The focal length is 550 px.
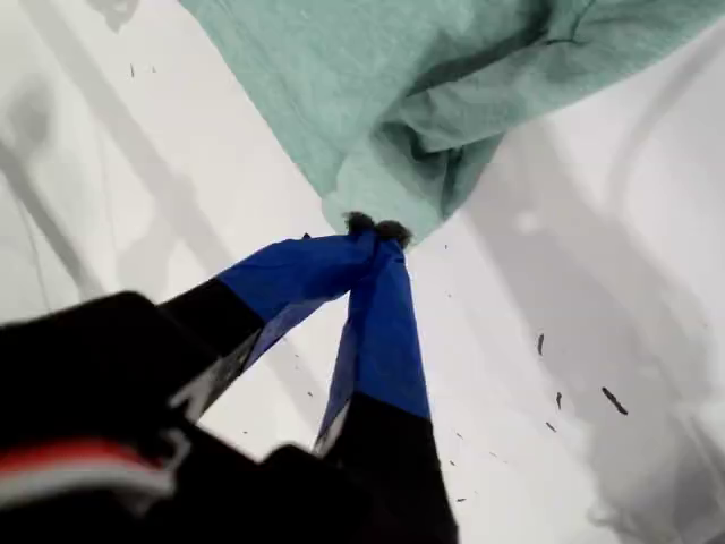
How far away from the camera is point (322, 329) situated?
0.336 metres

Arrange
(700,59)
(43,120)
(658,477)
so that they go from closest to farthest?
1. (700,59)
2. (658,477)
3. (43,120)

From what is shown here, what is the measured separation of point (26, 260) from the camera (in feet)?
1.560

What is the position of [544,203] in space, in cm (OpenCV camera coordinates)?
(8.1, -3.0, 24.3)

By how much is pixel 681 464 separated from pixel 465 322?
4.53 inches

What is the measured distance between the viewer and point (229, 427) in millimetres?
421

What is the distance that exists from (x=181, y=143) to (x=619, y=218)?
24.6 cm

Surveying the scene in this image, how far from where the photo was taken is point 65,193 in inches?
16.30

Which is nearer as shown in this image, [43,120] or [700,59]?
[700,59]

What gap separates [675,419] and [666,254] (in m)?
0.078

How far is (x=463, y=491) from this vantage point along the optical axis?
1.066ft

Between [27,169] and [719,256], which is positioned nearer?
[719,256]

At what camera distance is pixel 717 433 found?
243 mm

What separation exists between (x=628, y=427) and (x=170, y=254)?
0.964 ft

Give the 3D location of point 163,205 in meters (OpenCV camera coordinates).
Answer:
(-0.128, -0.044, 0.367)

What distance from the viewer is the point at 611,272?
24.0 centimetres

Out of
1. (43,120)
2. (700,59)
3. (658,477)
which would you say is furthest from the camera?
(43,120)

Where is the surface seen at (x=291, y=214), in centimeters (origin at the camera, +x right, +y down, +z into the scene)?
(-3.8, -3.3, 31.6)

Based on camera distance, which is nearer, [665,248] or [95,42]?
[665,248]

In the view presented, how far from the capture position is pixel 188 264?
37.6 centimetres

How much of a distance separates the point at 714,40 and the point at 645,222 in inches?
2.72

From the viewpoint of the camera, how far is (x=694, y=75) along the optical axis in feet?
0.659

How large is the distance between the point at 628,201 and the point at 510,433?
13.6cm
